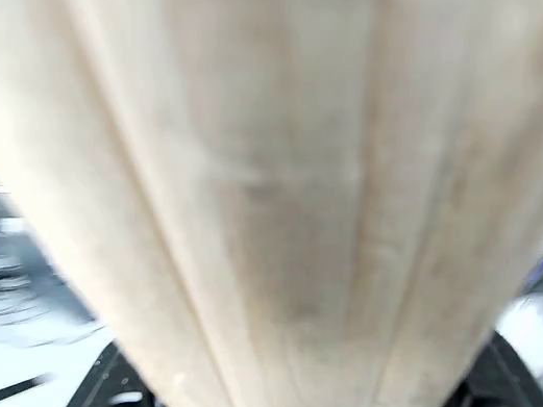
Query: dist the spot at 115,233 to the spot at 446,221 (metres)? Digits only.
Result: 0.044
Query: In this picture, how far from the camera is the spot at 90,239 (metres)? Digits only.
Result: 0.044
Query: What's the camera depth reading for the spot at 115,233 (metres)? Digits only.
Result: 0.044
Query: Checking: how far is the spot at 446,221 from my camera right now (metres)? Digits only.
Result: 0.039
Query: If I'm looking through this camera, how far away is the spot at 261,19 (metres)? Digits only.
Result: 0.035
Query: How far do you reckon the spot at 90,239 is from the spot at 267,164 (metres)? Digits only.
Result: 0.026
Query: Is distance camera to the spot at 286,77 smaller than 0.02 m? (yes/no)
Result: No.
